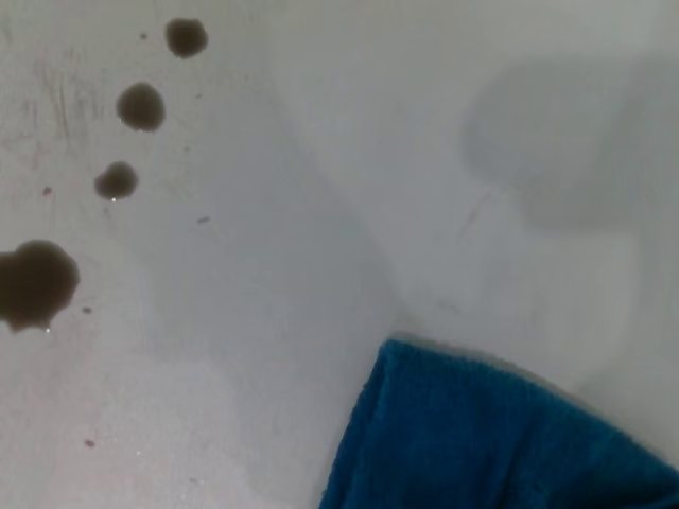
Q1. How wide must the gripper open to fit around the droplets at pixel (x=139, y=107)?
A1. About 15 mm.

